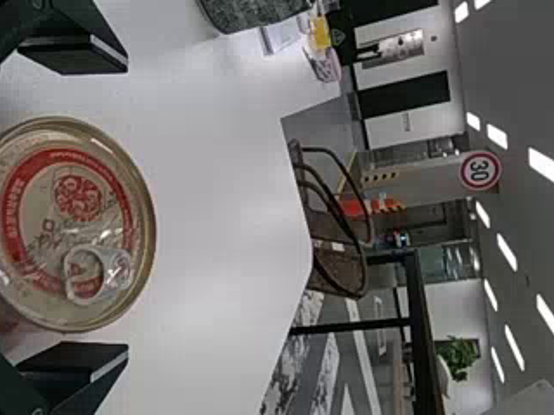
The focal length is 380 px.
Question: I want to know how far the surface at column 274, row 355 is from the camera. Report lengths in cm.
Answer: The surface at column 274, row 355 sits about 34.3 cm away.

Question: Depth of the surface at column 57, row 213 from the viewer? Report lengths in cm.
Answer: 13.1 cm from the camera.

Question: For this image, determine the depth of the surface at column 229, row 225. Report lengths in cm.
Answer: Approximately 30.8 cm.

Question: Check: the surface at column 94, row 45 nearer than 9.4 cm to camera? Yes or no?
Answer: no

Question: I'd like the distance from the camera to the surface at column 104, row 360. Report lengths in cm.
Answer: Estimated at 13.5 cm.

